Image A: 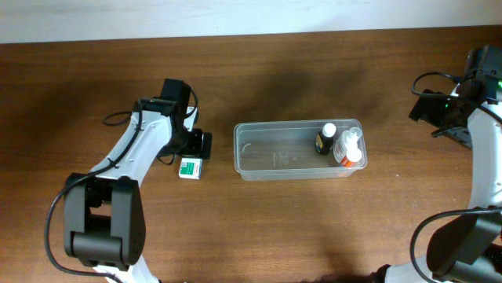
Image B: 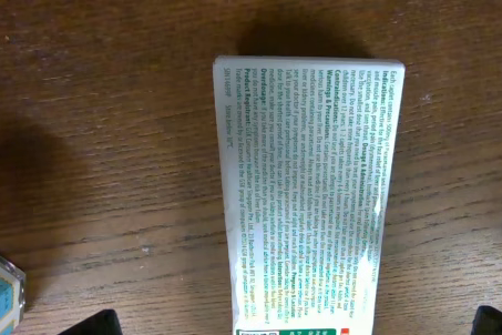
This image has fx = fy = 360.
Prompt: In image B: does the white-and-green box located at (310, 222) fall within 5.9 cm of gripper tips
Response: Yes.

